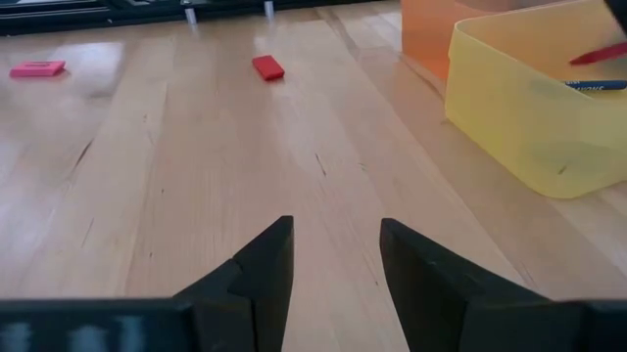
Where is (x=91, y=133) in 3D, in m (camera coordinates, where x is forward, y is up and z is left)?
(0.246, 0.033, 0.174)

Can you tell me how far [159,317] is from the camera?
0.03 m

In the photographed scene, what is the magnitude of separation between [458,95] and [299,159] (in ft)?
0.41

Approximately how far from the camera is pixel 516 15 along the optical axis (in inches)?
9.20

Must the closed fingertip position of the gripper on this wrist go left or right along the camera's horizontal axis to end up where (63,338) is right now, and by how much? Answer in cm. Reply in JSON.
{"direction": "left", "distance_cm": 3.8}

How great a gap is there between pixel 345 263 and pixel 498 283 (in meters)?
0.10

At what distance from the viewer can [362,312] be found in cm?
14.1

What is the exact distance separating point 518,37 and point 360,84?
0.13m

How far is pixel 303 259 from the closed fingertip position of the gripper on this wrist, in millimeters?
59

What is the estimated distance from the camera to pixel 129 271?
15.8 centimetres

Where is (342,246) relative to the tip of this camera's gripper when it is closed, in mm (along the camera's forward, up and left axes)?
(57, -19, -5)

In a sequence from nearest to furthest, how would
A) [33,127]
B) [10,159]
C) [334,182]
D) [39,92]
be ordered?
[334,182]
[10,159]
[33,127]
[39,92]

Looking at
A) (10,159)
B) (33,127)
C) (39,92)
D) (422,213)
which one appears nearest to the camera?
(422,213)

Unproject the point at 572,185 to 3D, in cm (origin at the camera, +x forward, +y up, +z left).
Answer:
(17.7, -0.5, -14.6)

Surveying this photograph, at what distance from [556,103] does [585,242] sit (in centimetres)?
7.5

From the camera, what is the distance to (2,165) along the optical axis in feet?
0.72

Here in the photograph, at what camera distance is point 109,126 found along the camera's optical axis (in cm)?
25.2

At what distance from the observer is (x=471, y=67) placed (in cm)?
20.6

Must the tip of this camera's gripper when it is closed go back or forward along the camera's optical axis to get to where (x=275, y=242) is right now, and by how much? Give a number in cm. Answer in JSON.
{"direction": "back", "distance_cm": 3.0}

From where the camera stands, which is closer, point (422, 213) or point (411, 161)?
point (422, 213)

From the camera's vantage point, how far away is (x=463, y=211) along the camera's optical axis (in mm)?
182

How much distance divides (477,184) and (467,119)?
56 mm

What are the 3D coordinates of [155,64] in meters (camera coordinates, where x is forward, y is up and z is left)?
(0.337, 0.120, 0.170)

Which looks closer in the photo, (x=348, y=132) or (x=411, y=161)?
(x=411, y=161)

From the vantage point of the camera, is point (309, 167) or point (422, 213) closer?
point (422, 213)

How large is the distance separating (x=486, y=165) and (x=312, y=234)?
5.02 inches

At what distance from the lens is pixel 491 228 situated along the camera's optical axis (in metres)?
0.17
